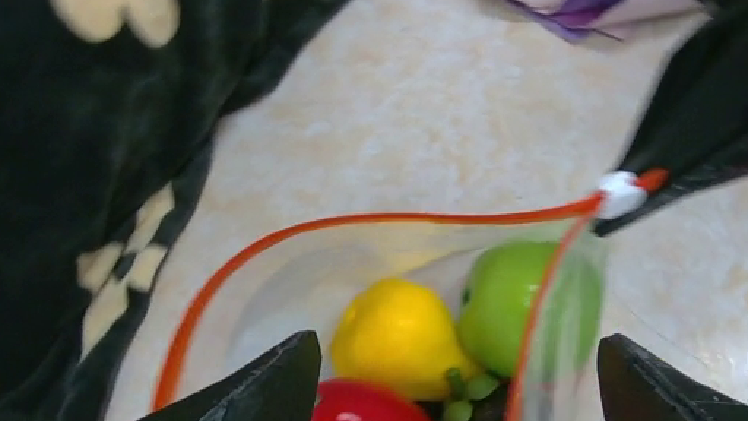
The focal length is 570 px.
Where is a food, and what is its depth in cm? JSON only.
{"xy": [395, 341], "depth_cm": 29.5}
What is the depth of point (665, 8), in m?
0.50
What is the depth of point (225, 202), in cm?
49.7
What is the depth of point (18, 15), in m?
0.35
